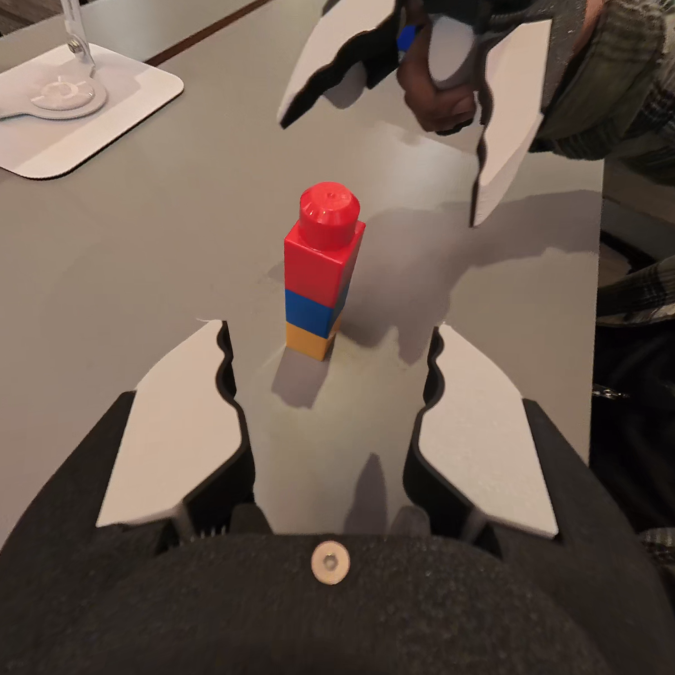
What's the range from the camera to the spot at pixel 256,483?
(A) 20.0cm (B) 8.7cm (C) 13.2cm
(A)

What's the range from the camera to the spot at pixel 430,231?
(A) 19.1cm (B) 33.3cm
(B)

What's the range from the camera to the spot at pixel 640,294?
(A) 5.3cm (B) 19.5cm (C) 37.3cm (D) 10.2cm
(C)

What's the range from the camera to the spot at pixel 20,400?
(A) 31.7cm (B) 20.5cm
(B)

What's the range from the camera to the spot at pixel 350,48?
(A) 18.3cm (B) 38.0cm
(A)

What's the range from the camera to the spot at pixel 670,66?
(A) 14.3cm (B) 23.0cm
(B)

